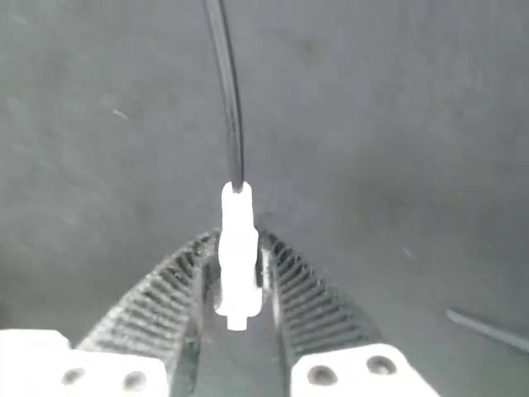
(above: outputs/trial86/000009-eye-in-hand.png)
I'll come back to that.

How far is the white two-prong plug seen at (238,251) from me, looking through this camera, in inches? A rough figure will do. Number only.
5
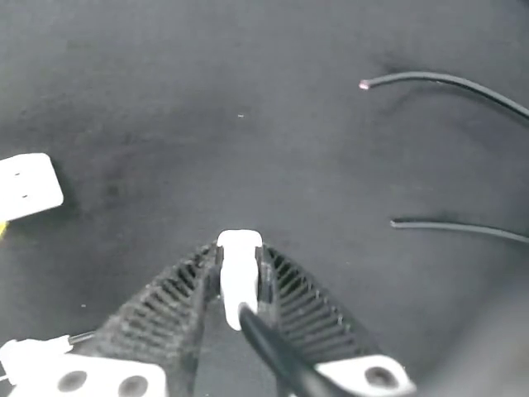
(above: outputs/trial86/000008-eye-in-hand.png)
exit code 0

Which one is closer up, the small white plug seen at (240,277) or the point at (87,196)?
small white plug seen at (240,277)
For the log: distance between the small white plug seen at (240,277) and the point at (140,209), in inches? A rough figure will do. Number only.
5
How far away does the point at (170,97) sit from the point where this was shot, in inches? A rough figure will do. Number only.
8
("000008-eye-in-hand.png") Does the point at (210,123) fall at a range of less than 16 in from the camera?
Yes
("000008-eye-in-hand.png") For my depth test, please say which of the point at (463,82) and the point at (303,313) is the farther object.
point at (463,82)
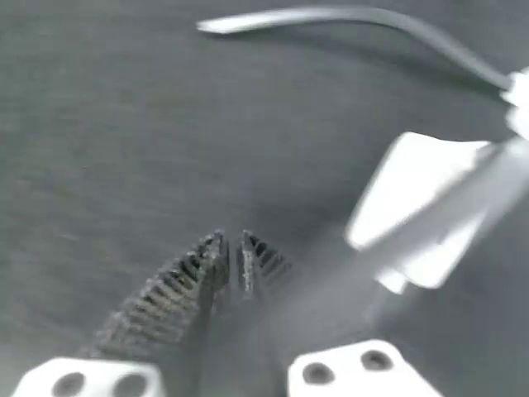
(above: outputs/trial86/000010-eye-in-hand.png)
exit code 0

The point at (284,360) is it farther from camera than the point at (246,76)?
No
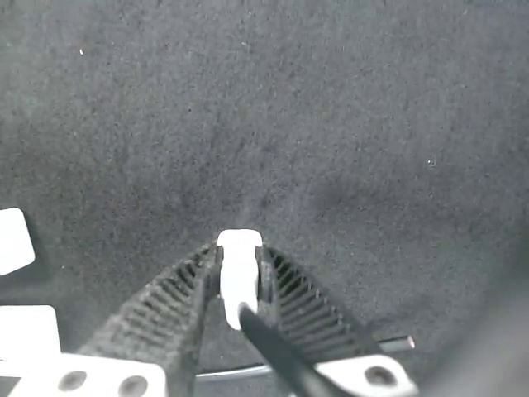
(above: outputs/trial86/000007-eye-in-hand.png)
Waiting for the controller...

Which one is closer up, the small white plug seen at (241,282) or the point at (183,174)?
small white plug seen at (241,282)
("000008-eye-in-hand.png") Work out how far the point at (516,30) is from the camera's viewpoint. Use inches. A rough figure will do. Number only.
8
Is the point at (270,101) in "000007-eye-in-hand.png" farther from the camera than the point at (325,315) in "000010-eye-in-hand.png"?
Yes
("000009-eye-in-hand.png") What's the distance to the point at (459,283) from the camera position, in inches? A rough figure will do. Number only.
8
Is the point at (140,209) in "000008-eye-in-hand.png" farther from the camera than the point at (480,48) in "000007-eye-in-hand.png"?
Yes
